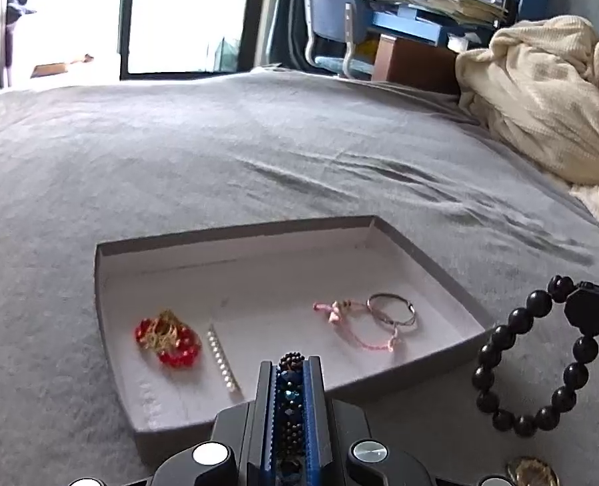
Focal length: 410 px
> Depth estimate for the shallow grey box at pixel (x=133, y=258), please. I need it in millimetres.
336 millimeters.
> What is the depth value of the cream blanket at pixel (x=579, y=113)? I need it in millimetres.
843 millimeters.
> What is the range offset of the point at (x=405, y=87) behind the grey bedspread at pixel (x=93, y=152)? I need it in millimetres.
689 millimeters.
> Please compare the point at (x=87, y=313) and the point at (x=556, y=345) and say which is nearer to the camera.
The point at (x=87, y=313).
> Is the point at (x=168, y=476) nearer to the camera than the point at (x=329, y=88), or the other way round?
The point at (x=168, y=476).
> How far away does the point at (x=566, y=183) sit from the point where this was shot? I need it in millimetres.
954 millimeters.
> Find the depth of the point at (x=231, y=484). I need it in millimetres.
73 millimeters.
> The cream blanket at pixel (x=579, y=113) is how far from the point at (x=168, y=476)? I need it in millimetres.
1145 millimeters.
